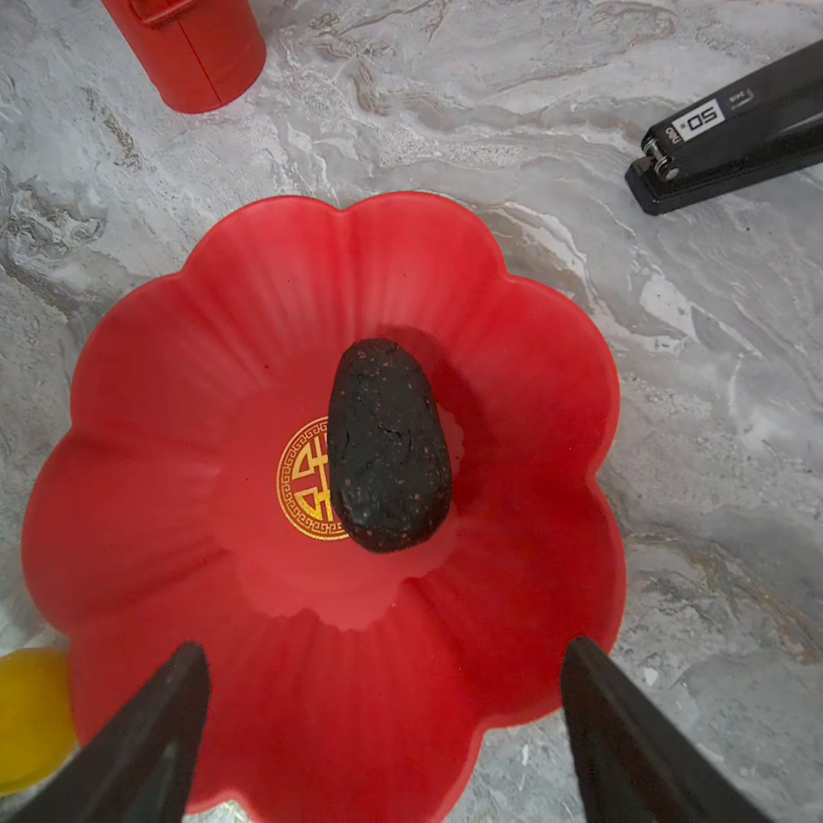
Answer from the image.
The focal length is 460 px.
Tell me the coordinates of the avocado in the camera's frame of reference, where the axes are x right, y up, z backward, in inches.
(0.1, -0.5, -7.1)
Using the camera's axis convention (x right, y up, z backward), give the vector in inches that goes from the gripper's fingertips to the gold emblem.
(-1.5, 0.6, -5.6)
